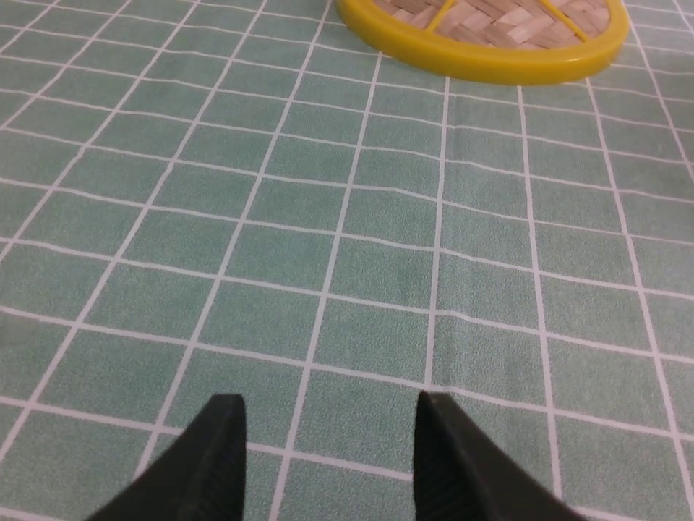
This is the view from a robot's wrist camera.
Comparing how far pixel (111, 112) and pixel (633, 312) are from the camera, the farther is pixel (111, 112).
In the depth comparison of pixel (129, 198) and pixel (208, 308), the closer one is pixel (208, 308).
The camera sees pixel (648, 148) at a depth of 41.2 cm.
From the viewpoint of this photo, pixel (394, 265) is 31.0 cm away.
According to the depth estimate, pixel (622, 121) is 43.3 cm from the camera.
